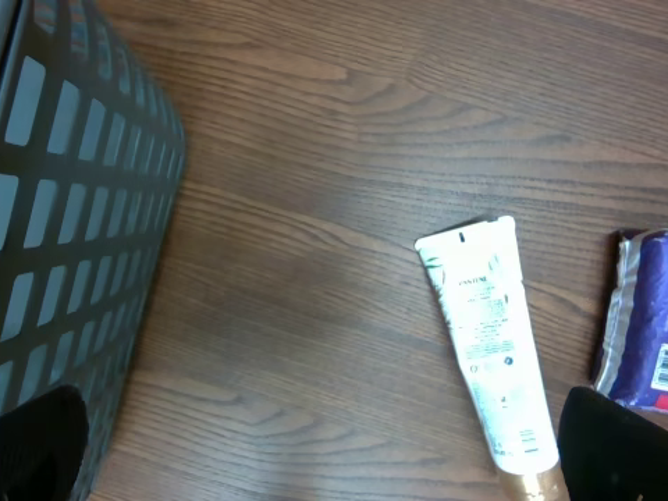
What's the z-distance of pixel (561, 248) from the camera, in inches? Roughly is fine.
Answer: 15
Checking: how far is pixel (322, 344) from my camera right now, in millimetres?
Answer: 379
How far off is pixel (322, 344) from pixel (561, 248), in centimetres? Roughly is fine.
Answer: 21
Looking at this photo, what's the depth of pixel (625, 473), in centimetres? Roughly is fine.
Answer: 7
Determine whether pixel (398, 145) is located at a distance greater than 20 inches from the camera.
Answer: No.
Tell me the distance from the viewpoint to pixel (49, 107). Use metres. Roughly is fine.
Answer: 0.15
